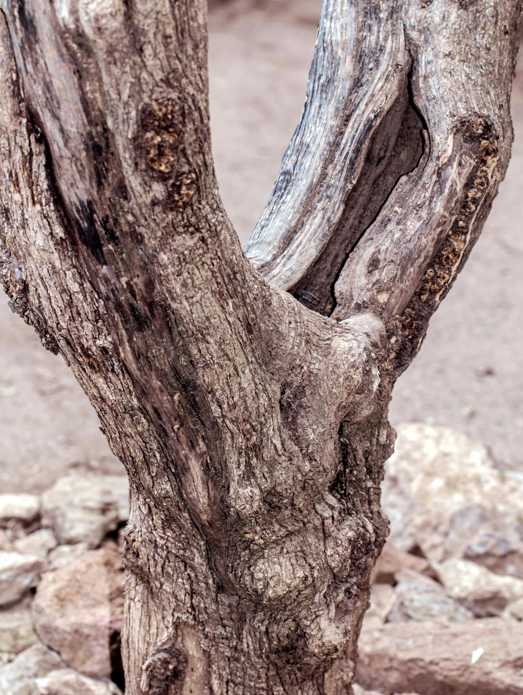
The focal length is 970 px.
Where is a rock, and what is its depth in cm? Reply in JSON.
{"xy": [83, 610], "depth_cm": 114.6}
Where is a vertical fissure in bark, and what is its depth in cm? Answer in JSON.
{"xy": [366, 198], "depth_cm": 88.8}
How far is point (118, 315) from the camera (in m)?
0.683
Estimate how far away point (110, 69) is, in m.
0.616
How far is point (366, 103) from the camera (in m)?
0.846
